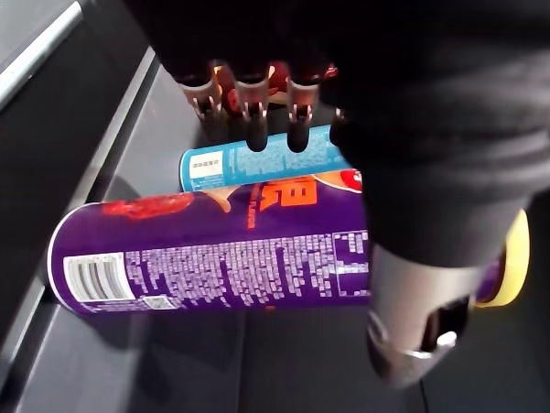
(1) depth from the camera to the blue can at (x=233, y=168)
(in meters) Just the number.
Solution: 0.24
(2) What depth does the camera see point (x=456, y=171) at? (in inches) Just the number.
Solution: 2
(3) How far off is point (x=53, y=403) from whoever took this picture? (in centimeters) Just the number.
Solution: 13
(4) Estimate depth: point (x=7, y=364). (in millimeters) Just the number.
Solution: 120
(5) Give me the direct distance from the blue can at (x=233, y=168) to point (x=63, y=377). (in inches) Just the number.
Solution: 7
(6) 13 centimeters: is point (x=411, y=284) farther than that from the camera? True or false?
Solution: False.
